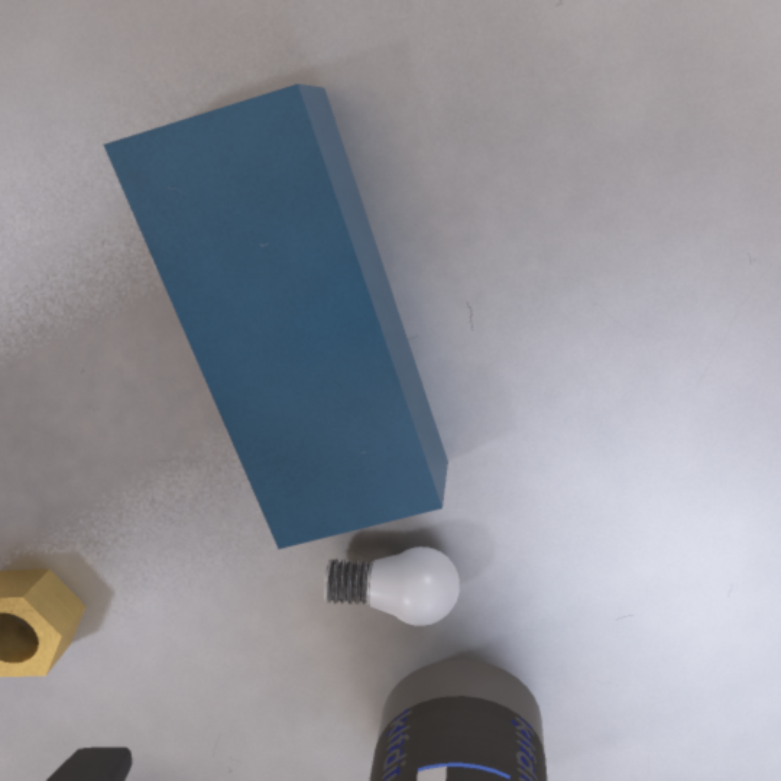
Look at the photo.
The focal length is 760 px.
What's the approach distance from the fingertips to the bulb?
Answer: 9 centimeters
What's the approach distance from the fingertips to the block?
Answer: 8 centimeters
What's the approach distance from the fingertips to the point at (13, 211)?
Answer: 10 centimeters
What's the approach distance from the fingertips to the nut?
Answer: 10 centimeters
